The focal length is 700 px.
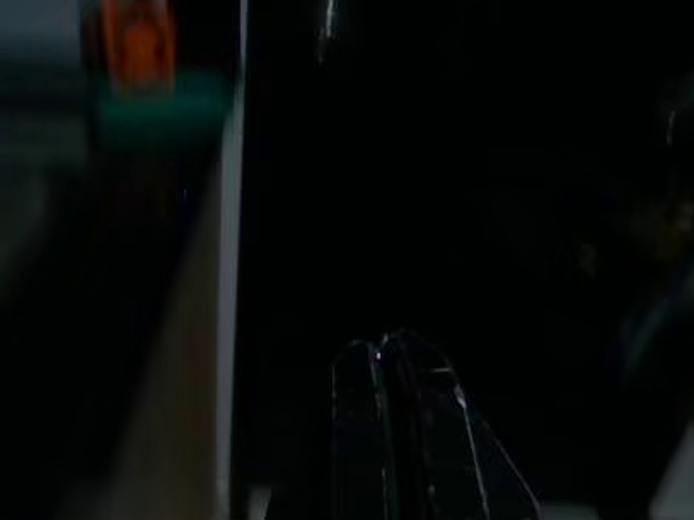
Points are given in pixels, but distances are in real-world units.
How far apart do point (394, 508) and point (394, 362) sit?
24 mm

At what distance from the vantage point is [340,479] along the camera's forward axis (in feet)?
0.242

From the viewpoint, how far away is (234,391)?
1.064m

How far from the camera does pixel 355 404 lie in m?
0.086

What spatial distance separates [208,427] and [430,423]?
96.0 cm

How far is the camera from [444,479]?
0.075 meters

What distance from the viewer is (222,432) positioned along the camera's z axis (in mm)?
1091

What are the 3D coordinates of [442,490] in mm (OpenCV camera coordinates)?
(10, 25, 73)

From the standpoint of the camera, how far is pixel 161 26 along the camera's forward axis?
0.610 meters

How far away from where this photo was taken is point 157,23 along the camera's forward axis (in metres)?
0.608

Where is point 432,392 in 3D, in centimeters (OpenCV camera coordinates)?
(1.1, 1.6, 8.5)

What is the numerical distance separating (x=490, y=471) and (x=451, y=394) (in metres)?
0.012

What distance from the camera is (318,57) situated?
894 mm

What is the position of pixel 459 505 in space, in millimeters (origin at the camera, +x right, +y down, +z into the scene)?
(12, 26, 72)

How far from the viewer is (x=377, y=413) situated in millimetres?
85
